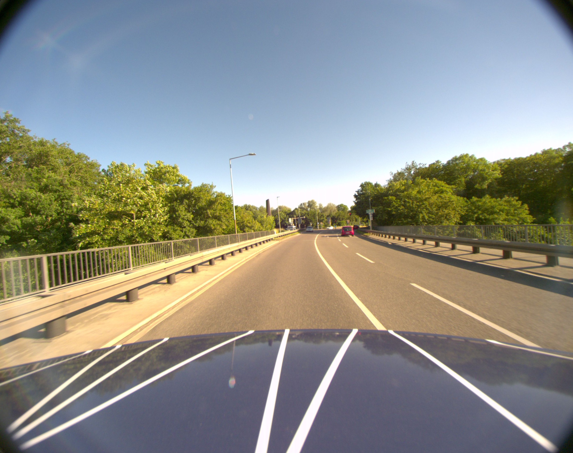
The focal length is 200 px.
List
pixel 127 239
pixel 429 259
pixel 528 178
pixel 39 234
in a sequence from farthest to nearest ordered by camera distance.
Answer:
pixel 528 178 → pixel 39 234 → pixel 127 239 → pixel 429 259

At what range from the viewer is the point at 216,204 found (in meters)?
18.5

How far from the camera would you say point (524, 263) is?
6625mm

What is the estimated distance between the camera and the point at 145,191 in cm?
1890

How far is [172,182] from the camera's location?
889 inches

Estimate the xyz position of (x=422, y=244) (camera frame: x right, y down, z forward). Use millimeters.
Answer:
(8636, 1009, 12855)

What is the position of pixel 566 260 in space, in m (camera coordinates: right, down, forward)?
(7.38, 0.83, 5.33)

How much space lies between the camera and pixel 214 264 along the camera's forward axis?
9016mm

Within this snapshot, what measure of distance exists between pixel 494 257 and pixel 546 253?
2.10m

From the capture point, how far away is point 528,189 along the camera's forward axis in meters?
42.4

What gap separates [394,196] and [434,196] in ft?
18.8

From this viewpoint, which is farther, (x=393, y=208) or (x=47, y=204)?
(x=393, y=208)

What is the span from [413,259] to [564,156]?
6170cm

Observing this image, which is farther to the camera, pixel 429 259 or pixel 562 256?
pixel 429 259

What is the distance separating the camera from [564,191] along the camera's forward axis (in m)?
37.6

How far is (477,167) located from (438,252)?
54.0 meters

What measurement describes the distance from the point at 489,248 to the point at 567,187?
55.2 metres

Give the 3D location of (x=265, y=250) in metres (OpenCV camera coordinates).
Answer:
(-1.57, 1.55, 14.42)

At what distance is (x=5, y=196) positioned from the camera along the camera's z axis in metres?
20.5

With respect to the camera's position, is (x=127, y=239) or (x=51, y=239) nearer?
(x=127, y=239)

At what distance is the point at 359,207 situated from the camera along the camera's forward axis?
50.1m

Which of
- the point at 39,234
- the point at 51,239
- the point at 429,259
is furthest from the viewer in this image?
the point at 39,234

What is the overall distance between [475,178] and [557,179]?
1456cm
